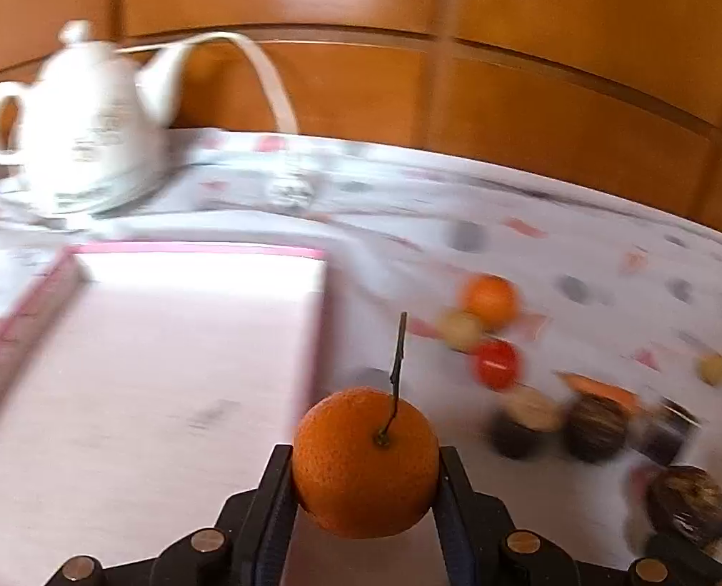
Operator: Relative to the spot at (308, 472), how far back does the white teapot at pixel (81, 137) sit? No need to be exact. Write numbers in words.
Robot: Twenty-one centimetres.
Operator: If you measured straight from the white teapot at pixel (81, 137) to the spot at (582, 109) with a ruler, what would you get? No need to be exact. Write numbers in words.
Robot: Fifty-one centimetres.
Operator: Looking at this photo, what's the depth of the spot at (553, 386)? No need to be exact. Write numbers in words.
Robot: Twenty-four centimetres.
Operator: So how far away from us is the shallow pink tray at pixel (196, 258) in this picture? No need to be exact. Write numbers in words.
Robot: Twenty-eight centimetres.
